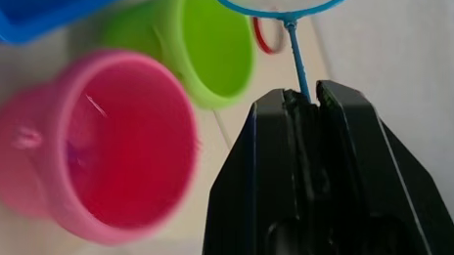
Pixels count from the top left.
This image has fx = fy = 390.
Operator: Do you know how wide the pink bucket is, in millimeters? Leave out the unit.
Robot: 121
